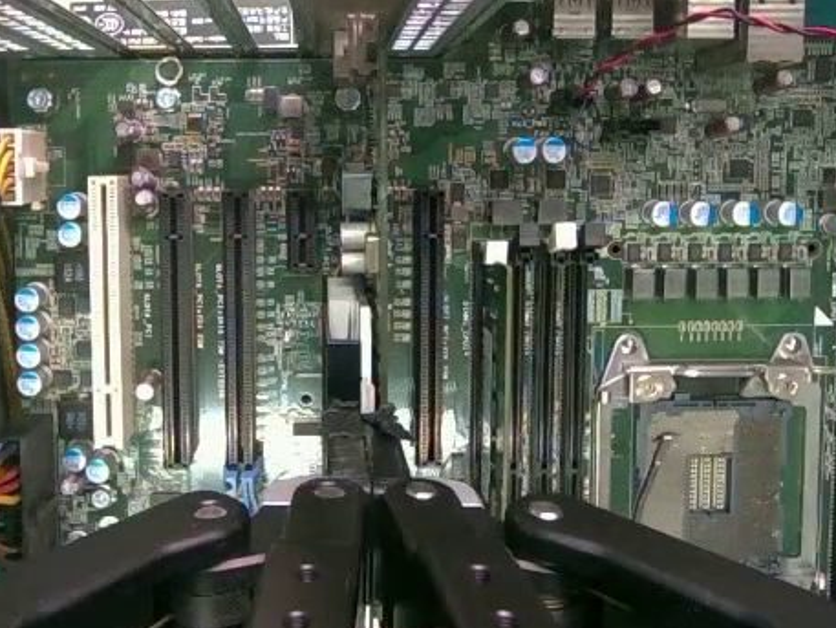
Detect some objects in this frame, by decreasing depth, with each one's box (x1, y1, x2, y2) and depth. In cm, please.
black memory slot: [159, 192, 198, 467]; 23.4 cm
black memory slot: [223, 192, 256, 465]; 23.4 cm
black memory slot: [412, 190, 445, 465]; 23.3 cm
silver capacitor: [763, 200, 801, 229]; 23.1 cm
silver capacitor: [642, 200, 675, 229]; 22.9 cm
silver capacitor: [134, 189, 159, 218]; 22.5 cm
white PCI slot: [88, 176, 134, 450]; 22.4 cm

